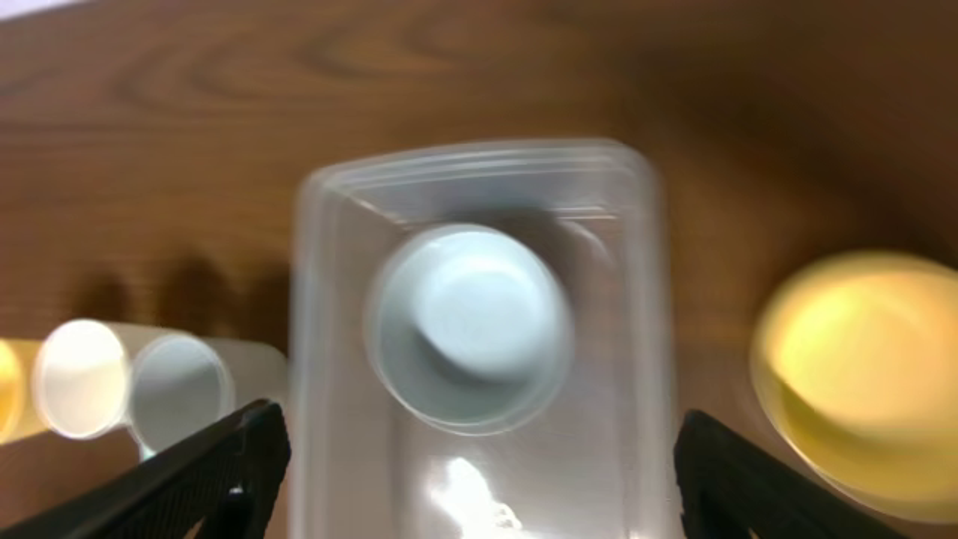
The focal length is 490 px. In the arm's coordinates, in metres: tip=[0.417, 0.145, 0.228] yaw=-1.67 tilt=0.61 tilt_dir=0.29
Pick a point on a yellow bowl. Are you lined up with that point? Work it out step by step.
Yellow bowl: pixel (861, 376)
Spot straight below the gripper: (563, 369)
Error right in the image ≈ 0.170 m
Error up in the image ≈ -0.002 m
Image right, in the arm's axes = (cos(yaw), sin(yaw)) = (cos(-1.67), sin(-1.67)) = (-0.099, -0.995)
Image up, in the arm's axes = (-sin(yaw), cos(yaw)) = (0.995, -0.099)
Move = error right × image right + error up × image up = 0.170 × (-0.099, -0.995) + (-0.002) × (0.995, -0.099) = (-0.019, -0.169) m
New position = tip + move = (0.417, 0.145) + (-0.019, -0.169) = (0.398, -0.024) m
Distance to move = √((-0.019)² + (-0.169)²) = 0.170 m
Lined up (within 0.02 m)? 0.170 ≥ 0.02, so no
